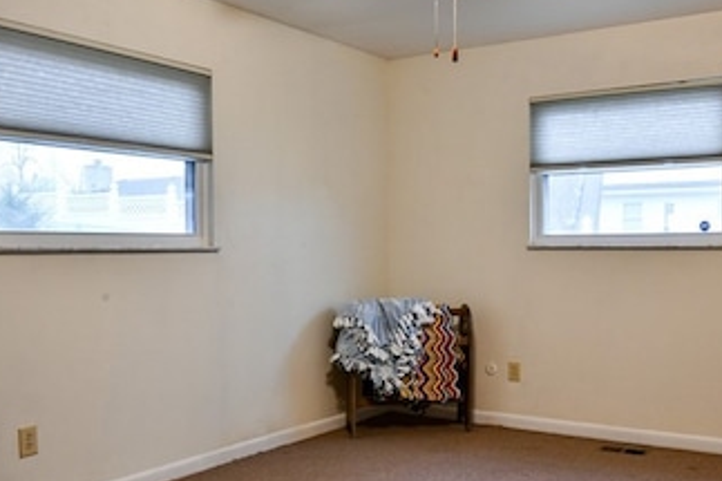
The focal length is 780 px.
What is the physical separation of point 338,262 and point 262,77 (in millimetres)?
1164

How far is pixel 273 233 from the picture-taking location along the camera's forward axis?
13.9 feet

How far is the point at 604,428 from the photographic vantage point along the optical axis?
4214 mm

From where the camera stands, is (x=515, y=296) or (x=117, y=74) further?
(x=515, y=296)

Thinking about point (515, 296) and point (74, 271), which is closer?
point (74, 271)

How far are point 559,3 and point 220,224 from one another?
199 centimetres

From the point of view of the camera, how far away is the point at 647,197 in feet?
13.7

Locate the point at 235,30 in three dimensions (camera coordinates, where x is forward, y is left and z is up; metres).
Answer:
(4.03, 0.61, 1.05)

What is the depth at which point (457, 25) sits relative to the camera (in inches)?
166

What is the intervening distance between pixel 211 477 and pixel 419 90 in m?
2.65

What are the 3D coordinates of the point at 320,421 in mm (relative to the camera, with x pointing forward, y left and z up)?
(4493, 222, -1041)

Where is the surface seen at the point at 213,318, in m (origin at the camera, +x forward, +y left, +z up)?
(3.90, 0.71, -0.39)

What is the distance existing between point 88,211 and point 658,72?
114 inches

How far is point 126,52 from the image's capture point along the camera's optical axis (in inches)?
139

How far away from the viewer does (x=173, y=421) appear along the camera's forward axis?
3.70 meters

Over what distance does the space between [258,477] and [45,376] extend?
3.45ft

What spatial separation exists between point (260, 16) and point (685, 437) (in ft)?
10.2

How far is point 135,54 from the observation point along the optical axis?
140 inches

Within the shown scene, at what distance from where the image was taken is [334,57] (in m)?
4.68

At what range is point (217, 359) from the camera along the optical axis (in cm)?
391
